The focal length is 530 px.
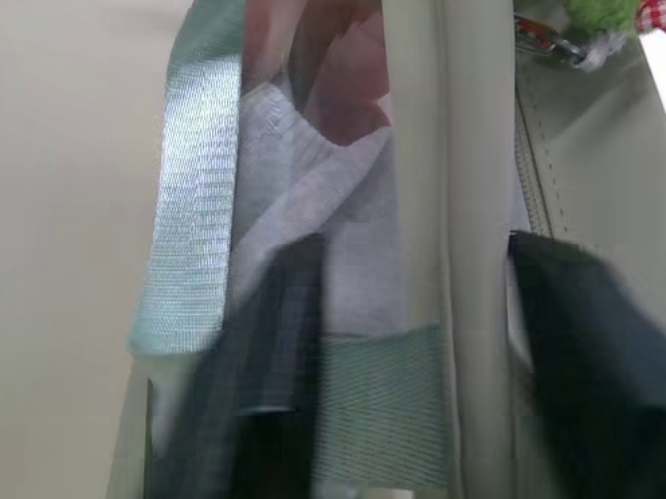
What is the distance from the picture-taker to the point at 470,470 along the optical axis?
0.242ft

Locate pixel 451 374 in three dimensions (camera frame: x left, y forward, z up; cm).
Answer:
(-1.7, 7.7, -1.8)

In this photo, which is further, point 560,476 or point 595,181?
point 595,181

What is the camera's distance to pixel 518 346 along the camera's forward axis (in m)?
0.077

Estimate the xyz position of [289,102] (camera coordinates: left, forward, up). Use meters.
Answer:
(0.012, 0.145, 0.041)

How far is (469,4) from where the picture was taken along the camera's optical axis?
0.089m

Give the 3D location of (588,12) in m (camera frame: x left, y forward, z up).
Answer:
(-0.054, 0.106, 0.050)

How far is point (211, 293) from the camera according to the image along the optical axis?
0.122 m

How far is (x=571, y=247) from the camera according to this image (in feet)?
0.269

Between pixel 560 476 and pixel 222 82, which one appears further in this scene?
pixel 222 82

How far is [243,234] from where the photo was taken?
12.6 cm

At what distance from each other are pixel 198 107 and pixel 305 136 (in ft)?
0.095

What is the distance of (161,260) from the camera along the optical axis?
129mm

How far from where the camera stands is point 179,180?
5.07 inches

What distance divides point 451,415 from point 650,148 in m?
0.079

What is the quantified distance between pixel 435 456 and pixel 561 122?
0.251 feet

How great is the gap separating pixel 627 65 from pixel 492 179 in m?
0.059

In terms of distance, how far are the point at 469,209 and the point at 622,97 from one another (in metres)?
0.059

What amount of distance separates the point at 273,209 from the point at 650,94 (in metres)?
0.092

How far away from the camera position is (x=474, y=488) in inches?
2.89

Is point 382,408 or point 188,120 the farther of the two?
point 188,120
